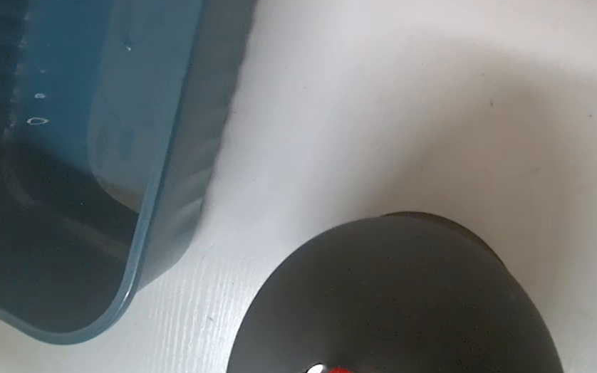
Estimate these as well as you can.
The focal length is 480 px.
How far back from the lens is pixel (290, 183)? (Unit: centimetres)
25.1

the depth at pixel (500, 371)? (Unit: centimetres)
14.0

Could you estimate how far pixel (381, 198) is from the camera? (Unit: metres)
0.234

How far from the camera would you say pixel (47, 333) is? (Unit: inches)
9.2

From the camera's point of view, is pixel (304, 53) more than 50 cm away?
no

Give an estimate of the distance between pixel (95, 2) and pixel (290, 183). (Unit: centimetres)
15.2

